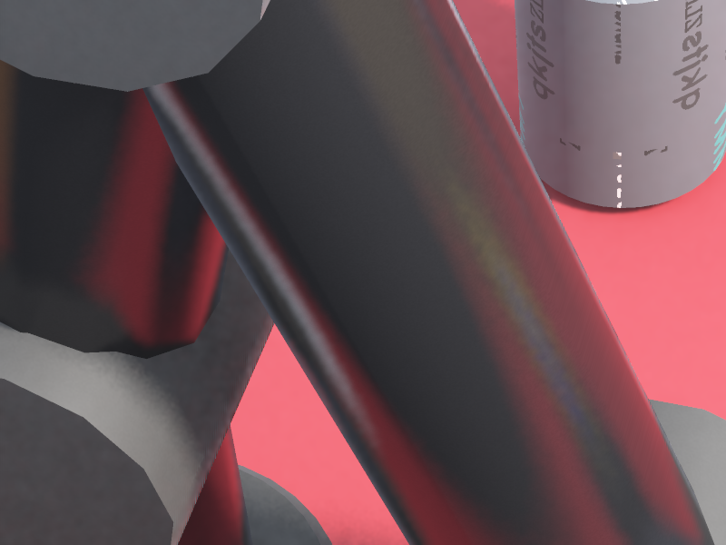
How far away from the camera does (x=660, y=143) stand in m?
0.88

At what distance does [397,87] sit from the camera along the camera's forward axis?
0.54m

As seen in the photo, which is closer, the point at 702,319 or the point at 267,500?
the point at 267,500

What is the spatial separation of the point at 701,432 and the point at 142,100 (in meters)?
0.21

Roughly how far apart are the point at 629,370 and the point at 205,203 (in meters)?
0.12

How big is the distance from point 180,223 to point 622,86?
0.991 feet

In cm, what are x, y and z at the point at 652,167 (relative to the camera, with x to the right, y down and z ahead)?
(10.2, -3.7, 89.0)

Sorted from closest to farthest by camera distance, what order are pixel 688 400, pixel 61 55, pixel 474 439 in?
pixel 61 55, pixel 474 439, pixel 688 400

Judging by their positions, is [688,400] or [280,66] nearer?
[280,66]

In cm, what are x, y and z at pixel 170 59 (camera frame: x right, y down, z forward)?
(-3.9, -4.3, 50.5)

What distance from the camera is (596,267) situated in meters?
0.89

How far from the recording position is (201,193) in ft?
1.87

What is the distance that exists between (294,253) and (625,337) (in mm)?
329

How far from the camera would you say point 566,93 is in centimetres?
87.1

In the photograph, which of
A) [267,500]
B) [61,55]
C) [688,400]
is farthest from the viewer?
[688,400]

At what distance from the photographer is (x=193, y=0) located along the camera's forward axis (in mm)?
490

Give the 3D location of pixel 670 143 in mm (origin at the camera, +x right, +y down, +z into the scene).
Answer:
(108, -45, 884)

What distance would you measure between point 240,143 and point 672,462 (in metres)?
0.17

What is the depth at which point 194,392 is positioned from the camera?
2.105 ft

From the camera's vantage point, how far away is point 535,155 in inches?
35.90

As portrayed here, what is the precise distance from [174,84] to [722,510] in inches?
8.80

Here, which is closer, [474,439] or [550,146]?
[474,439]

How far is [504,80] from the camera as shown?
96.1 cm
